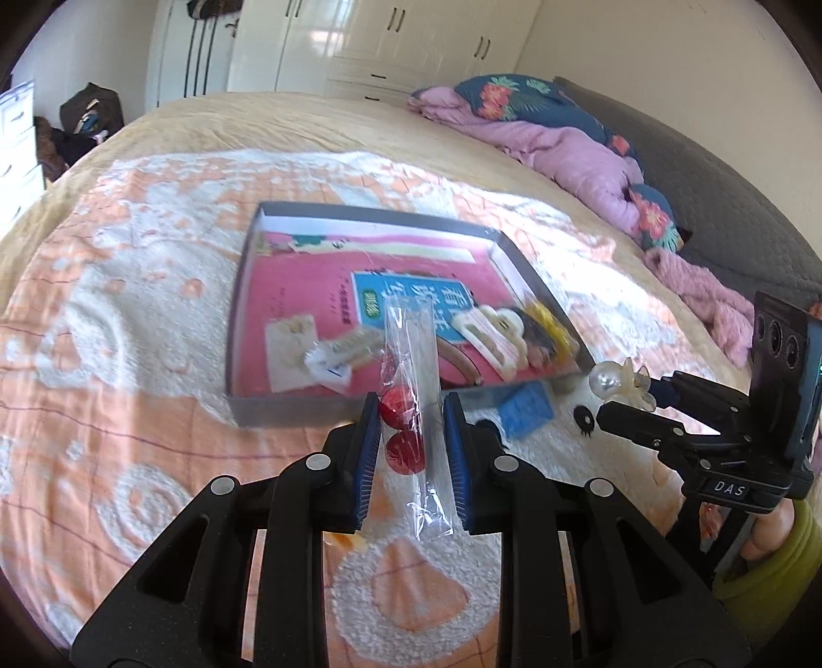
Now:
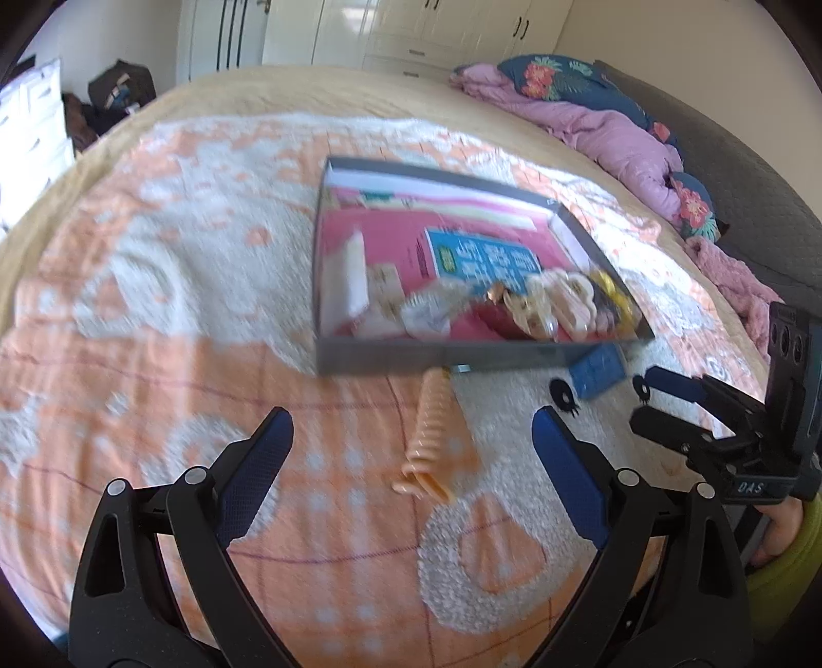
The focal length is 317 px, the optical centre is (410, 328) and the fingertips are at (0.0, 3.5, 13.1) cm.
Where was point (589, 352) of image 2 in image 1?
[515, 392]
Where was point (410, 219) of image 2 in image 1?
[339, 262]
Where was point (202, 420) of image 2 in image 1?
[142, 468]
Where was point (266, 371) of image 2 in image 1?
[194, 424]
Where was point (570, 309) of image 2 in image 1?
[497, 347]
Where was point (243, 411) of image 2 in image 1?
[174, 461]
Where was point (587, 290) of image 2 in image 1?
[516, 325]
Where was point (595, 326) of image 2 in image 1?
[527, 361]
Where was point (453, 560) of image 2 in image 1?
[367, 600]
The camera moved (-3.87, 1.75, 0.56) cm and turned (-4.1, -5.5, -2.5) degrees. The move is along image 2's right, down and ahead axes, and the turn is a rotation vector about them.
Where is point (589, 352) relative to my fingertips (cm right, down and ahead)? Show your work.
Same point in image 1: (515, 392)
Lens distortion: too large to triangulate
Depth ≈ 21.2 cm
Right of the camera ≈ 13.5 cm
Down from the camera ≈ 1.9 cm
Offset = (right, down, depth) − fingertips = (13.5, 1.9, 21.2) − (0.0, 3.5, 13.1) = (13.5, -1.6, 8.1) cm
Would the fingertips close on that exact spot? no
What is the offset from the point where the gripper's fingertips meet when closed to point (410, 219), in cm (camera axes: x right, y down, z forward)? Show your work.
Same point in image 1: (339, 262)
Lens distortion: too large to triangulate
Depth ≈ 29.4 cm
Right of the camera ≈ 0.0 cm
Down from the camera ≈ -10.5 cm
Offset = (right, down, depth) − fingertips = (0.0, -10.5, 29.4) − (0.0, 3.5, 13.1) = (0.0, -14.0, 16.3) cm
Would the fingertips close on that exact spot? no
